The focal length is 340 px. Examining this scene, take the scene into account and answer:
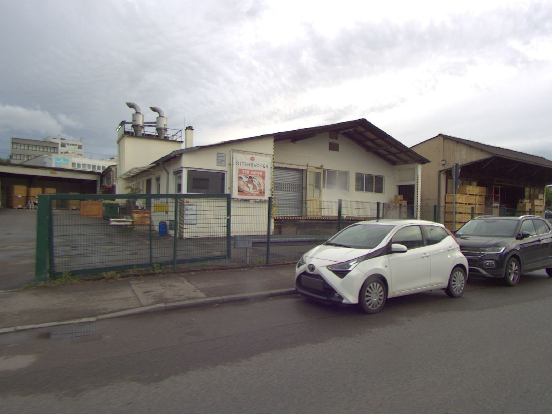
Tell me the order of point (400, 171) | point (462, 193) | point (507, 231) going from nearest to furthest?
point (507, 231) < point (400, 171) < point (462, 193)

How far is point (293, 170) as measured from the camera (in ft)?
69.7

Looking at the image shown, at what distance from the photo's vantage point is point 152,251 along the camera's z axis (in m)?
7.48

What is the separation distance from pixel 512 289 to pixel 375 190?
18038 mm

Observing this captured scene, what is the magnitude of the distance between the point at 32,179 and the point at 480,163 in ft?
168

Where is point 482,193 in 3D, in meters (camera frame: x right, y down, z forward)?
(17.01, -1.03, 28.65)

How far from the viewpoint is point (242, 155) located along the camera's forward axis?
1651 cm

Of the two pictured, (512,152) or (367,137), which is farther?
(512,152)

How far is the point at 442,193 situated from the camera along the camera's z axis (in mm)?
27313

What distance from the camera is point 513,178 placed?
33475 mm

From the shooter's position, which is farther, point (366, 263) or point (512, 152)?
point (512, 152)

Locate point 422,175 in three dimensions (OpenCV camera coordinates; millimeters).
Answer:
(12018, -2519, 28374)

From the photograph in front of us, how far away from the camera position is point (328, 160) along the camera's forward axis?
73.3 feet

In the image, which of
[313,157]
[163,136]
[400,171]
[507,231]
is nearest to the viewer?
[507,231]

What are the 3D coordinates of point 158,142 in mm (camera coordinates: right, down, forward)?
(-9917, -5213, 28226)

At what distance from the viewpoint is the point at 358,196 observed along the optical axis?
23.9 metres

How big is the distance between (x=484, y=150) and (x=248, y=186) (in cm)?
1804

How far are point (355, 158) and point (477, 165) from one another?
41.9 feet

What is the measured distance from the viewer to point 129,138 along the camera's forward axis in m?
27.0

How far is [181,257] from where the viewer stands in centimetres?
783

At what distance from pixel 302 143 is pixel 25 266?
16501 millimetres

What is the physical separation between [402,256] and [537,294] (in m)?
3.16

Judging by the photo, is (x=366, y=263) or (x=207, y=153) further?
(x=207, y=153)
